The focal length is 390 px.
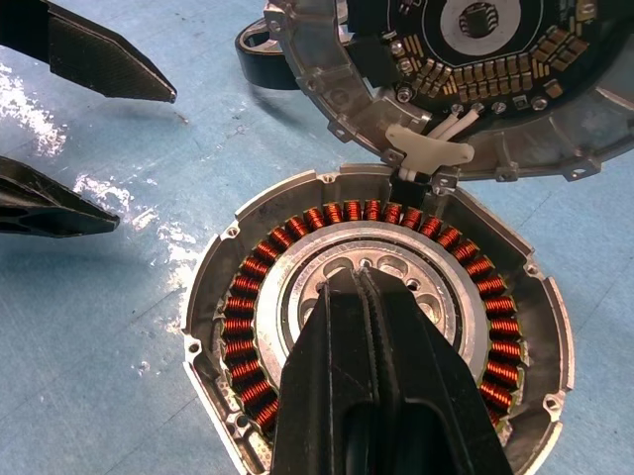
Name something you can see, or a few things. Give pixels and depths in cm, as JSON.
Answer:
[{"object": "lid", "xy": [475, 59], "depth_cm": 9.2}, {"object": "motor housing", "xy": [213, 288], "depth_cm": 11.1}]

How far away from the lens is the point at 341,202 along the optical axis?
130 millimetres

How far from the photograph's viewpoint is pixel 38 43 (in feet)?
0.505

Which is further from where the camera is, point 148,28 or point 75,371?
point 148,28

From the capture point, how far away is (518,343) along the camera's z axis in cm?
10.2

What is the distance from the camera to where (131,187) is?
0.548 feet

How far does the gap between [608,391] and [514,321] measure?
0.158ft

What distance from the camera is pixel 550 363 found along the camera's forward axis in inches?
3.80

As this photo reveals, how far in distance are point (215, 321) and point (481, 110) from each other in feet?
0.299

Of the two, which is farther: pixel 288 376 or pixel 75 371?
pixel 75 371

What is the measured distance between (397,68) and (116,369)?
125 mm

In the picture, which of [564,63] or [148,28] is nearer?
[564,63]

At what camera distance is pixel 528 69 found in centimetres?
9.0

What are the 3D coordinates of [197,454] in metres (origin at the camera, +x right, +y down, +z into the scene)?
(-0.034, 0.064, 0.114)

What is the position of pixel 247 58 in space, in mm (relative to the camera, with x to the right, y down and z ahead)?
(-29, -80, 175)

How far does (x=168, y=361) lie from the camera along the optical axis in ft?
0.421

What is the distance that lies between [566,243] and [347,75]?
0.108 meters

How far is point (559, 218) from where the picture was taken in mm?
155
